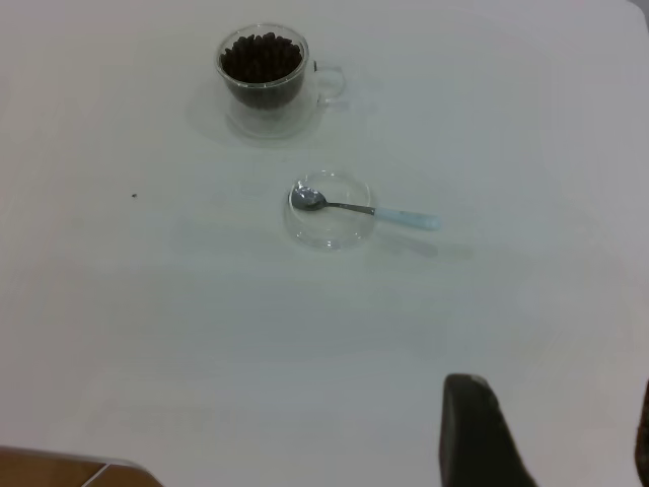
Input: Distance of the lid at x=330, y=229 from camera < 870 mm? (yes/no)
Output: yes
Input: Say the depth of the surface at x=25, y=377. Answer in mm.
Output: 495
Input: Camera-to-surface at x=228, y=154 range, in mm?
Output: 609
Input: Calculate the distance from the lid at x=330, y=229 to the surface at x=228, y=154. Answer in mm.
Output: 135
Input: In this picture, how far from the camera is the surface at x=281, y=236, in mm?
Output: 555
Input: How far back from the lens is the surface at x=486, y=235, in mm?
Output: 547
Input: The surface at x=88, y=177 from the surface at x=233, y=384, distance, in mm?
Output: 261
Input: What's the distance to the surface at x=262, y=445 from the camera position, in mm?
Output: 460
